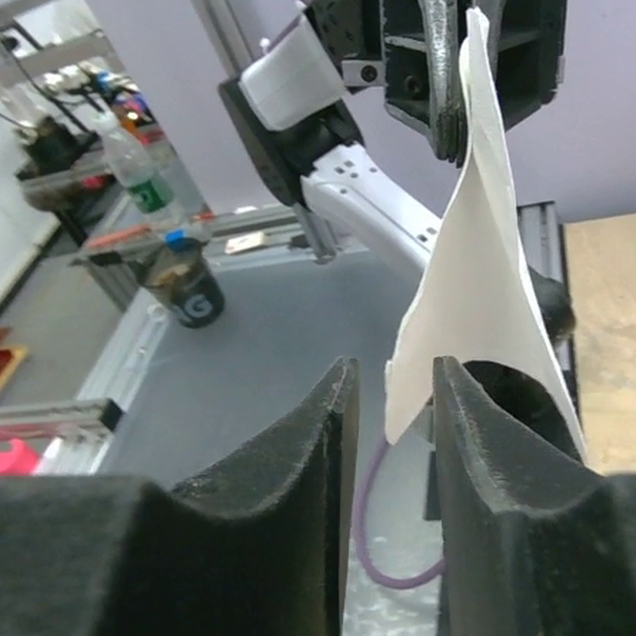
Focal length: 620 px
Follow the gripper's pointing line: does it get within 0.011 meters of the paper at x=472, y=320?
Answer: no
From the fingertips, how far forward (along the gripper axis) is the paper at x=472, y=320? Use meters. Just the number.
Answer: 0.023
